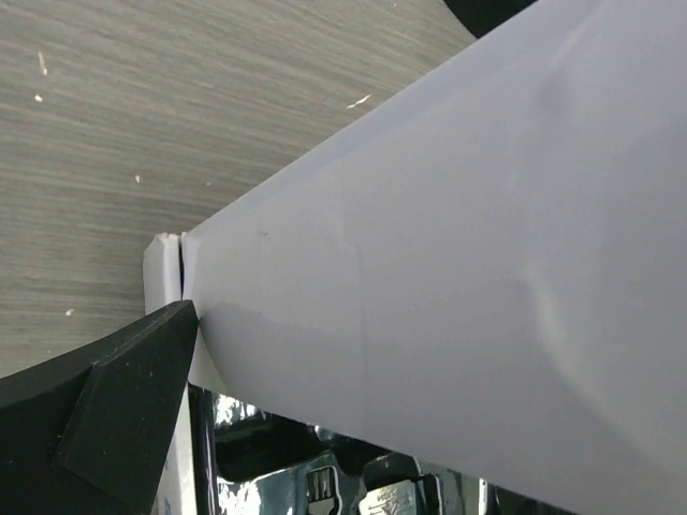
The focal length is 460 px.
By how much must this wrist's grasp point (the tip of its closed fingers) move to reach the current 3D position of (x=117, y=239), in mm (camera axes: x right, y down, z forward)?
(-104, -27, 73)

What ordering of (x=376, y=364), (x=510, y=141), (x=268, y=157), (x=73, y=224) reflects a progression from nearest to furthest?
(x=510, y=141) < (x=376, y=364) < (x=73, y=224) < (x=268, y=157)

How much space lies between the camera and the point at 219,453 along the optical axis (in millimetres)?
184

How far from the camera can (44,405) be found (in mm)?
71

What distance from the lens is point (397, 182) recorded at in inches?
3.15

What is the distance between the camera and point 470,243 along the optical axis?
0.220 ft

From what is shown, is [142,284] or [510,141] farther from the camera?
[142,284]

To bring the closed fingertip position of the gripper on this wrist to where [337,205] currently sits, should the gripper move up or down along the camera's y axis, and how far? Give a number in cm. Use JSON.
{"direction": "up", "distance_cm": 2.9}

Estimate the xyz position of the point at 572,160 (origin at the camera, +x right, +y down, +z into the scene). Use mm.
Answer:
(27, -12, 55)

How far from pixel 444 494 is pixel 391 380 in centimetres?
20.2

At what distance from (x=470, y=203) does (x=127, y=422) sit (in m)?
0.085

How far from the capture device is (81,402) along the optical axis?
8.1 centimetres

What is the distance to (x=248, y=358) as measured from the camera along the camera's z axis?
0.409 feet

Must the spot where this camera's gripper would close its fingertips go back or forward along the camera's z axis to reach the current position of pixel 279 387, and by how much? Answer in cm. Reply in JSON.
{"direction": "back", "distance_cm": 3.8}

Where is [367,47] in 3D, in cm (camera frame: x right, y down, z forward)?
(1.7, -15.0, 33.2)

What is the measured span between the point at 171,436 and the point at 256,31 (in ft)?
0.804

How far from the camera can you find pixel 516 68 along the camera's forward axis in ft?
0.203

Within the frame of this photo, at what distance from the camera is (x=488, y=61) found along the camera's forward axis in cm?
6.6

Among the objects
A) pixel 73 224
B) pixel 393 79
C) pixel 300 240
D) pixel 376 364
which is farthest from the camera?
pixel 393 79

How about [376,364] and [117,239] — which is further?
[117,239]

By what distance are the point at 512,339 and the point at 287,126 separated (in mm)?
248

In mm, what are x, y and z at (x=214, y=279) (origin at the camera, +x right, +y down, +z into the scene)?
(-41, 7, 147)

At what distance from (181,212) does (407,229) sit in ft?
0.626

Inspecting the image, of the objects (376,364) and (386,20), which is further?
(386,20)

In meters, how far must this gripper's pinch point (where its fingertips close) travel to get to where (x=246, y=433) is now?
0.080

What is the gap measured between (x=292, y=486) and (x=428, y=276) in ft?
0.530

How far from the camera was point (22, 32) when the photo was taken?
0.700 ft
